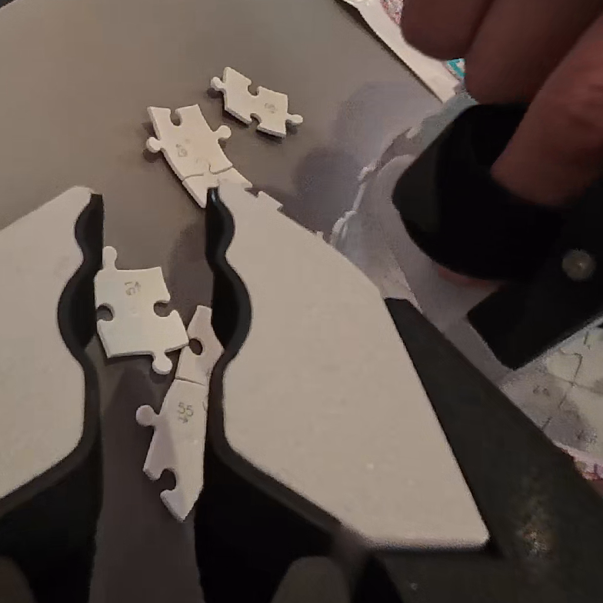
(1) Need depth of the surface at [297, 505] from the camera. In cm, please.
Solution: The depth is 6.9 cm.
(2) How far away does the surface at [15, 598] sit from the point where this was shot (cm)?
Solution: I'd say 5.5 cm.
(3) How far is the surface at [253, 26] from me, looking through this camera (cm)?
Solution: I'd say 27.9 cm.
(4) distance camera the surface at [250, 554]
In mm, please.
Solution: Roughly 78 mm from the viewpoint.
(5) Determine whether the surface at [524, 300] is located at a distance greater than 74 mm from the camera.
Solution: yes
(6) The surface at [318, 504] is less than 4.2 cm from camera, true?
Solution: no
